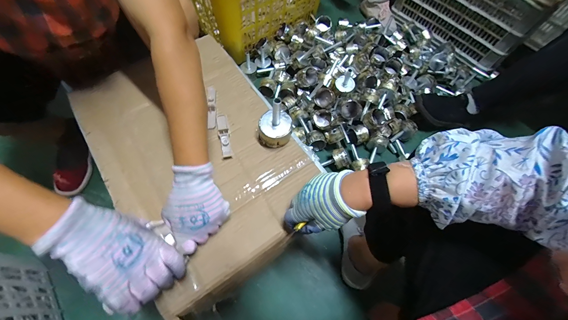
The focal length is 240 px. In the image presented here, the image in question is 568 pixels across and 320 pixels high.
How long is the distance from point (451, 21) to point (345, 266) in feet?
3.57

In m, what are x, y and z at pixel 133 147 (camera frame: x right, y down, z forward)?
(-0.289, -0.024, 0.468)

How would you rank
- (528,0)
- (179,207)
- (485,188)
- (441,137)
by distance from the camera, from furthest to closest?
(528,0) > (179,207) > (441,137) > (485,188)

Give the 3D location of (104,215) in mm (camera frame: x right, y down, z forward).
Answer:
(-212, 66, 286)

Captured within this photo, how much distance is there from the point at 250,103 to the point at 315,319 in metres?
0.56

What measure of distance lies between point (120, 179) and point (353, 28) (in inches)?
42.75

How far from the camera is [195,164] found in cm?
37.4

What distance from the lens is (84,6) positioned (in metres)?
0.39

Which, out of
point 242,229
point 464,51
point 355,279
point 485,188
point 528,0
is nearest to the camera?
point 485,188

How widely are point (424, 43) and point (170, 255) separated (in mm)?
1205

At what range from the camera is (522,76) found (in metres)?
0.77

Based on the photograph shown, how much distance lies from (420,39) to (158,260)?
1.24 meters

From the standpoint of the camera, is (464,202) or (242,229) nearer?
(464,202)

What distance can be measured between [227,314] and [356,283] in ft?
1.08

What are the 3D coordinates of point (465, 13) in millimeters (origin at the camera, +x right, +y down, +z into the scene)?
(726, -583, 970)

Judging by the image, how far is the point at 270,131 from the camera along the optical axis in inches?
17.55

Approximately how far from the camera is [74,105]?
50.6cm

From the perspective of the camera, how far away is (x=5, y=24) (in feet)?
1.19

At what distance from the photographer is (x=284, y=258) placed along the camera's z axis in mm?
676

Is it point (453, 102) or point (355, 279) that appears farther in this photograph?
point (453, 102)

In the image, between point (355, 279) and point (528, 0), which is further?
point (528, 0)

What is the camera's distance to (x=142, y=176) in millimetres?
443

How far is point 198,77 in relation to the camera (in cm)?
36.9
